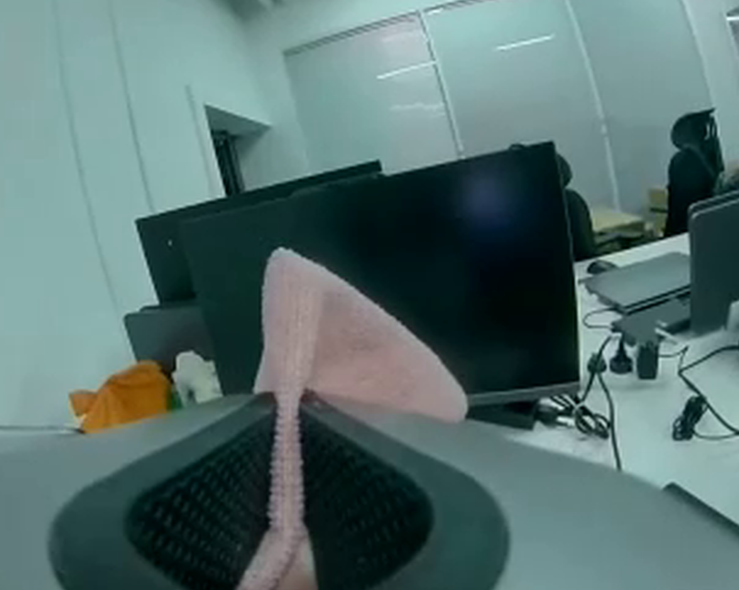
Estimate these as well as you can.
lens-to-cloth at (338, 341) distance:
12 centimeters
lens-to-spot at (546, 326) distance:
47 centimeters
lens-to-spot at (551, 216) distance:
43 centimeters
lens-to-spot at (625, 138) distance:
257 centimeters
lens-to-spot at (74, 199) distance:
86 centimeters
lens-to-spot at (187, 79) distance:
154 centimeters
